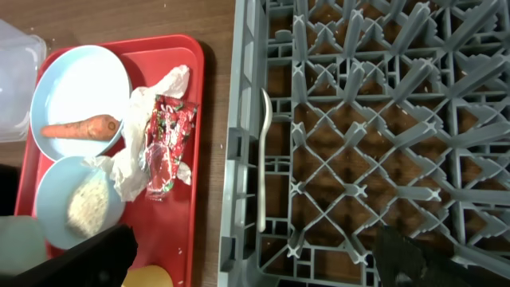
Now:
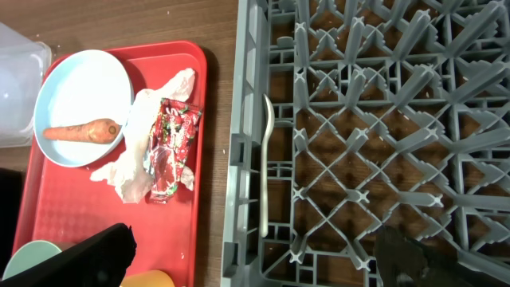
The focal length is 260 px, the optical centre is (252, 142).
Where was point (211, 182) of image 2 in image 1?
[208, 177]
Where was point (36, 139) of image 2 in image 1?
[32, 137]
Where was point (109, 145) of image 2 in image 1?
[108, 142]
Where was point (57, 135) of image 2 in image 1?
[55, 133]
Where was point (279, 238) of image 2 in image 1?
[276, 233]
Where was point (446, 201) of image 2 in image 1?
[444, 195]
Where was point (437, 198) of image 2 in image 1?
[435, 193]
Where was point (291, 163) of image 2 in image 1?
[289, 157]
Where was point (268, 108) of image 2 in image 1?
[265, 102]
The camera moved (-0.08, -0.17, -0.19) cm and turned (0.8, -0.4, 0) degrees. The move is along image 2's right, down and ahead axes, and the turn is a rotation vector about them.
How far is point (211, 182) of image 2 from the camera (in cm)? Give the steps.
Same point in image 1: (208, 177)
Lens distortion: small
With the camera's turn undone = (208, 177) rotated by (-0.8, 0.4, 0) degrees = (210, 181)
Disparity in x = 210 - 211 = -1 px, too small to triangulate
Depth ~ 33.9 cm
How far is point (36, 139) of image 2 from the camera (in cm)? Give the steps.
Same point in image 1: (32, 137)
Lens distortion: small
With the camera's turn undone = (32, 137) rotated by (-0.8, 0.4, 0) degrees = (35, 141)
Disparity in y = 141 - 139 = 2 px, too small to triangulate
Depth ~ 41.3 cm
